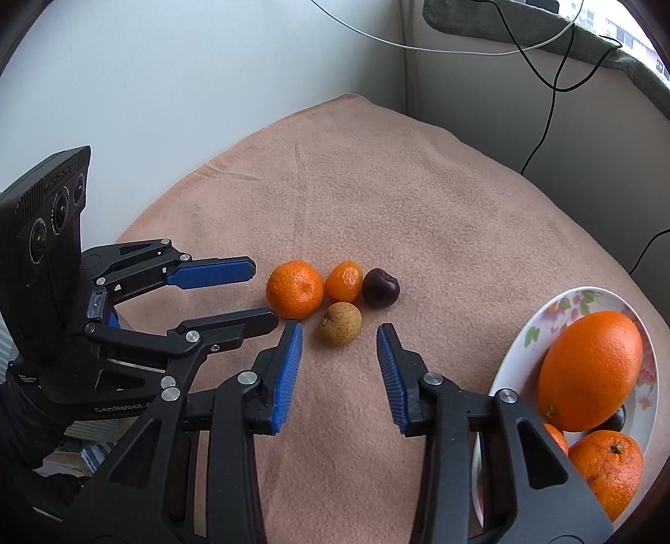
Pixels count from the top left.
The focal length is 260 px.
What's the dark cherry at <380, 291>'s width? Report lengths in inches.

0.9

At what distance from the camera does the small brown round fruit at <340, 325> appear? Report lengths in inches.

5.6

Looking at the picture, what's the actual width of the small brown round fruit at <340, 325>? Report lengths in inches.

0.9

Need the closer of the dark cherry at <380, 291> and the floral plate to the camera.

floral plate

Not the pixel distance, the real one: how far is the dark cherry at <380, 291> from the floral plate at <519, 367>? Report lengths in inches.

3.8

